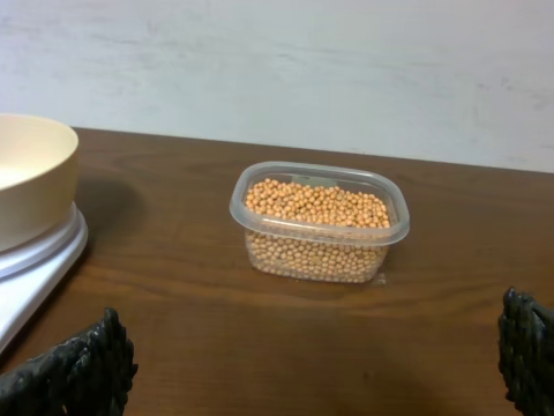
Is the bowl at (8,169) left or right of the gripper, and by how much?
(A) left by 28.7cm
(B) right by 28.7cm

(A) left by 28.7cm

What's the approach distance from the fingertips to the bowl at (8,169)?
(A) 26.8cm
(B) 40.7cm

(A) 26.8cm

